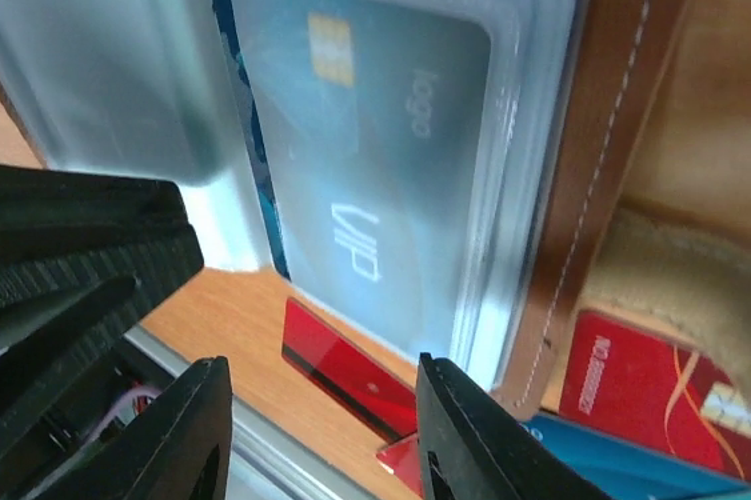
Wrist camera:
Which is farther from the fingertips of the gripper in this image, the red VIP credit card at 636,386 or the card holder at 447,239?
red VIP credit card
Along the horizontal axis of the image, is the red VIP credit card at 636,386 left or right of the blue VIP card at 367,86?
right
